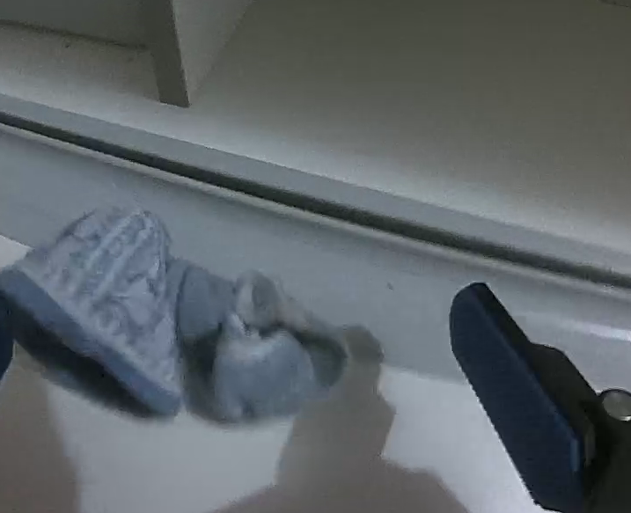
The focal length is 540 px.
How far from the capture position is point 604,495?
64mm

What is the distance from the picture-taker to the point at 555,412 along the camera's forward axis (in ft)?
0.268

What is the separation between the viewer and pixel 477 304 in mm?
110

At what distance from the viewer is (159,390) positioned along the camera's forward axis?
0.141m

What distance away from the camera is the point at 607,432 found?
0.249 feet

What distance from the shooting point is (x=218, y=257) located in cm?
19.3

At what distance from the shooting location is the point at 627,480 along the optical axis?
0.066m

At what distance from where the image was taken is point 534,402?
0.088 meters

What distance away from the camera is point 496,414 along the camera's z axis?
10.2 cm
